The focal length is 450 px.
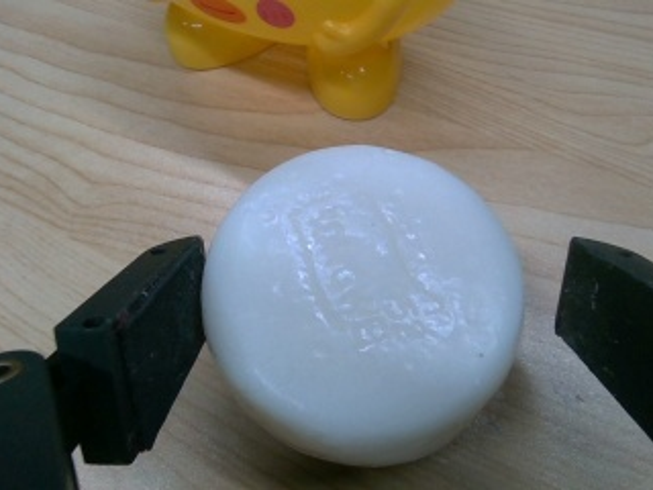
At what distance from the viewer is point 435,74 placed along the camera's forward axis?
157 millimetres

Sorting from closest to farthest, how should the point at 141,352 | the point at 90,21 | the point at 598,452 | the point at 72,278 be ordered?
the point at 141,352, the point at 598,452, the point at 72,278, the point at 90,21

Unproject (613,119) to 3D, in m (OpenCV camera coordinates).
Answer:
(0.097, -0.042, 0.145)

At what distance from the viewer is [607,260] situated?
0.257 ft

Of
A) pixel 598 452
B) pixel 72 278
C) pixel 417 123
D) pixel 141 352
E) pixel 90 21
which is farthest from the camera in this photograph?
pixel 90 21

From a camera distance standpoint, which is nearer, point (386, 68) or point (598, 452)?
point (598, 452)

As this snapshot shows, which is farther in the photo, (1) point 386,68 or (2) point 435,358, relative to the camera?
(1) point 386,68

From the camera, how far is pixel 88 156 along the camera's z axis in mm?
147

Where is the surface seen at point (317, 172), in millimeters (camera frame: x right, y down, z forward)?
(-2, -15, 93)

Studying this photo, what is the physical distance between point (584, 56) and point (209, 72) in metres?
0.14

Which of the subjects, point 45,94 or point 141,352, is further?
point 45,94

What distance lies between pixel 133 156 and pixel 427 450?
12.4cm

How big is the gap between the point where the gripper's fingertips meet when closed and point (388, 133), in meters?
0.06

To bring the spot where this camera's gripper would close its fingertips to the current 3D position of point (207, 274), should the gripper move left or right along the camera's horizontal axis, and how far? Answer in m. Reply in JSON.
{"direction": "left", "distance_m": 0.034}

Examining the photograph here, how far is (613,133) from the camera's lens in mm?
142

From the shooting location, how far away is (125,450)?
0.07m

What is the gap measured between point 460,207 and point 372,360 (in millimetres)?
36

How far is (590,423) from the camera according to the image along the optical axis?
0.10 metres

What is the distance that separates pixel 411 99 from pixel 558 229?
6.5 centimetres

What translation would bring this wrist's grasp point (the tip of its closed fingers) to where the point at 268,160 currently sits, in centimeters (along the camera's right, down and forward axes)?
(-3.2, -3.4, 3.1)

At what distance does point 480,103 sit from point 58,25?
166 mm

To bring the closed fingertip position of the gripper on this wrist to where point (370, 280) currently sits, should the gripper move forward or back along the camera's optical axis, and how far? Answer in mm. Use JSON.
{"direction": "back", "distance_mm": 30}

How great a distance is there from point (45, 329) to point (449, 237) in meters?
0.11

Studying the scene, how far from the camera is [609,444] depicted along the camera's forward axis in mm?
100

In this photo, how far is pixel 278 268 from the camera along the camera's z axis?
0.279 feet

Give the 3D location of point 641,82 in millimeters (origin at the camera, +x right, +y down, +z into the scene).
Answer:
(113, -58, 152)

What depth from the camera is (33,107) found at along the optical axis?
0.16 m
